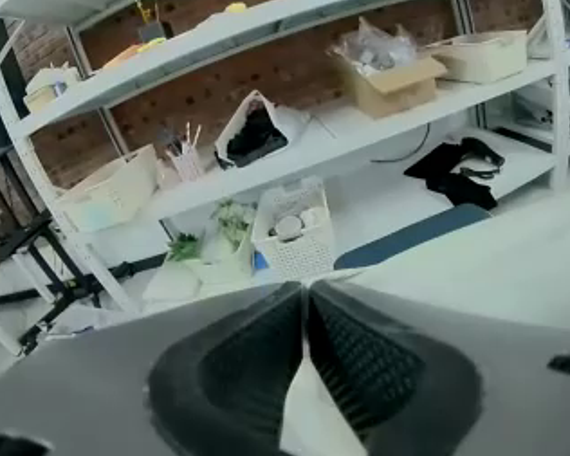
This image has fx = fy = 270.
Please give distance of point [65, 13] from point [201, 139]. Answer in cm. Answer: Around 88.8 cm, point to point.
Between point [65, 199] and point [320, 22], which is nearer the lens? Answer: It looks like point [65, 199] is nearer.
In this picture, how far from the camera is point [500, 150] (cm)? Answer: It's about 106.3 cm away.
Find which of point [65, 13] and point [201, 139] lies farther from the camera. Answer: It would be point [201, 139].
